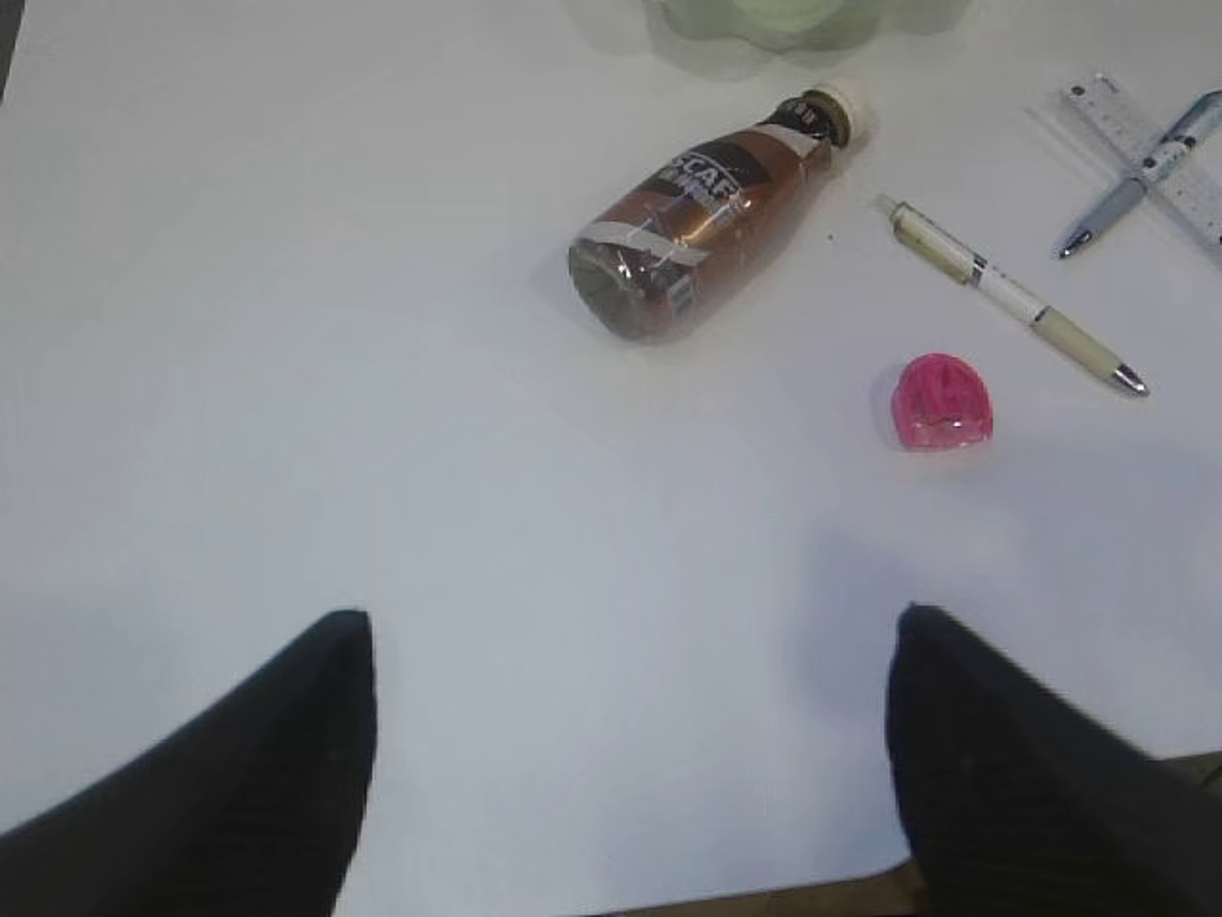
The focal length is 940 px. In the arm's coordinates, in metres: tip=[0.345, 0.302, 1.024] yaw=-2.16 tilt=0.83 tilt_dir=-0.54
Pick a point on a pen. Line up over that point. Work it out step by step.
Pen: at (1012, 295)
Spot straight below the gripper: (654, 821)
Error right in the image: about 0.165 m
Error up in the image: about 0.220 m
Image right, in the arm's axes = (cos(yaw), sin(yaw)) = (cos(-2.16), sin(-2.16)) = (-0.556, -0.831)
Image up, in the arm's axes = (-sin(yaw), cos(yaw)) = (0.831, -0.556)
Move = error right * image right + error up * image up = 0.165 * (-0.556, -0.831) + 0.220 * (0.831, -0.556) = (0.091, -0.259) m
New position = tip + move = (0.345, 0.302) + (0.091, -0.259) = (0.436, 0.043) m
Length of the move = sqrt(0.091^2 + (-0.259)^2) = 0.275 m
Lined up already (within 0.02 m)? 0.275 >= 0.02, so no
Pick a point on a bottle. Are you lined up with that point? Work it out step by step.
Bottle: at (697, 213)
Spot straight below the gripper: (654, 821)
Error right in the image: about 0.022 m
Error up in the image: about 0.236 m
Image right, in the arm's axes = (cos(yaw), sin(yaw)) = (cos(-2.16), sin(-2.16)) = (-0.556, -0.831)
Image up, in the arm's axes = (-sin(yaw), cos(yaw)) = (0.831, -0.556)
Move = error right * image right + error up * image up = 0.022 * (-0.556, -0.831) + 0.236 * (0.831, -0.556) = (0.184, -0.149) m
New position = tip + move = (0.345, 0.302) + (0.184, -0.149) = (0.529, 0.153) m
Length of the move = sqrt(0.184^2 + (-0.149)^2) = 0.237 m
Lined up (within 0.02 m)? 0.237 >= 0.02, so no
